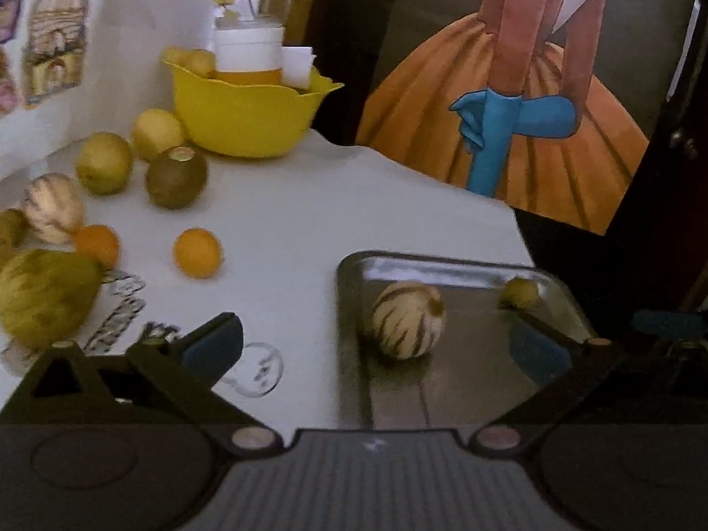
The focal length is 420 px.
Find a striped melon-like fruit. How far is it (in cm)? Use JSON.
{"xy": [407, 318], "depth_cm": 24.6}
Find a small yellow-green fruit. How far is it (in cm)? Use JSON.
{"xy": [521, 292], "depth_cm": 32.4}
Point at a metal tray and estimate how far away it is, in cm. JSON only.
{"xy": [461, 388], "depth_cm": 24.6}
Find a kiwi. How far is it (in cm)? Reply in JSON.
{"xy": [175, 178], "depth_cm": 31.8}
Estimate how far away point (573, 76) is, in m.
0.721
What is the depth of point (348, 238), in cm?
38.0
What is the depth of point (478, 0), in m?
0.684
